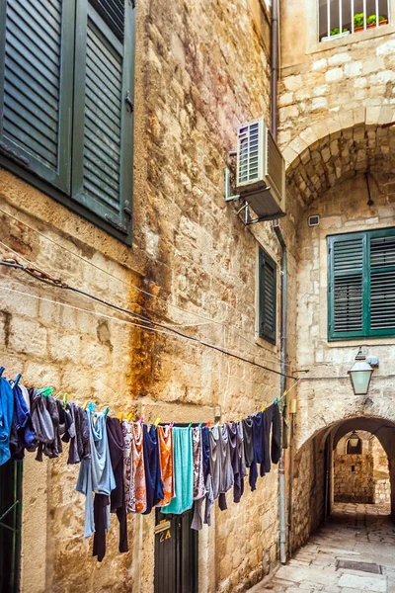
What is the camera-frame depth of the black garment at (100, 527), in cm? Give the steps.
Edge pixels: (101, 494), (100, 562)
Actual span across the line of sight ≈ 37.5 cm
Span in pixels = √((101 − 100)² + (562 − 494)²) = 68 px
Focal length ≈ 560 px
Depth = focal length × actual span / span in pixels = 560 × 37.5 / 68 = 308.8 cm
